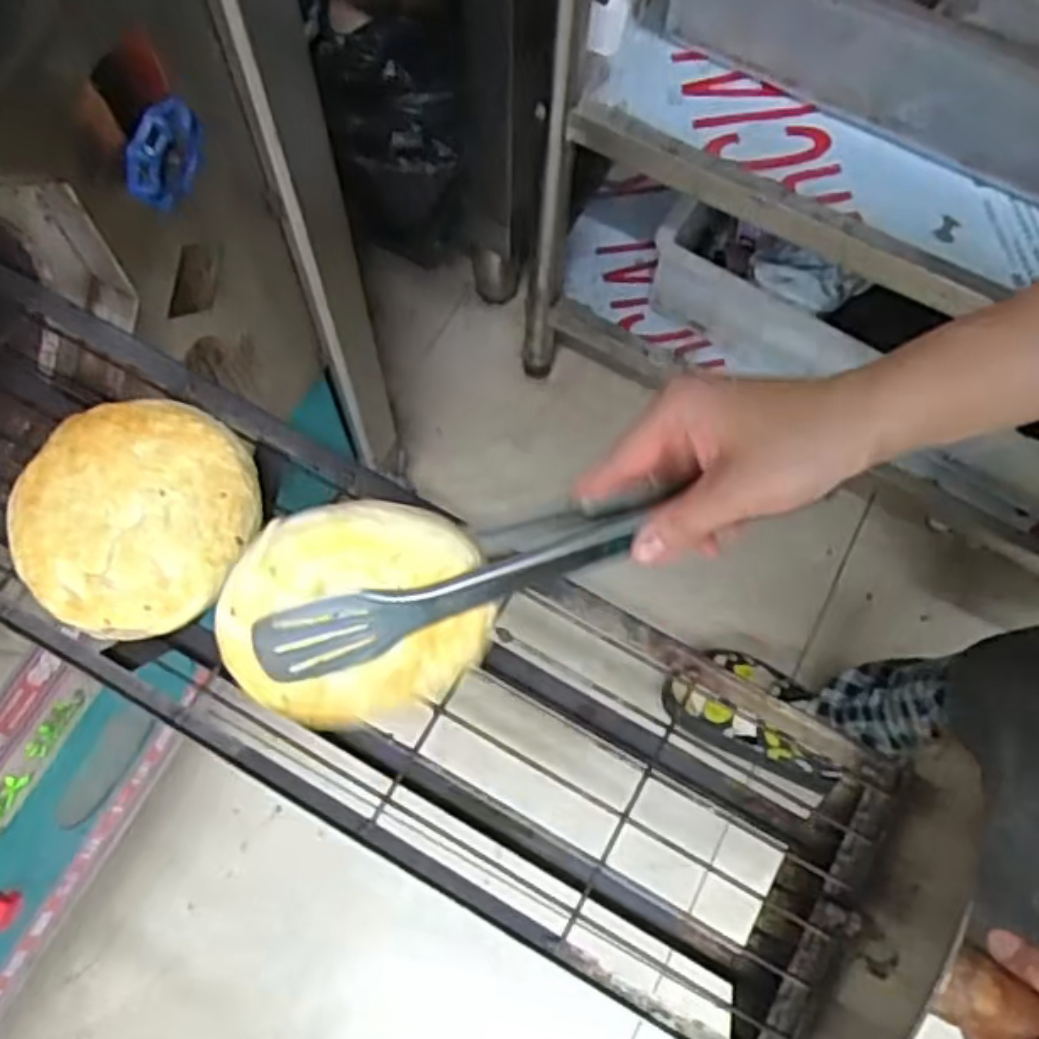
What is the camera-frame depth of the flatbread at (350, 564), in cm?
42.5
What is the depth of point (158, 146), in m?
0.519
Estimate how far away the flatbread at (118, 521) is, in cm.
47.9
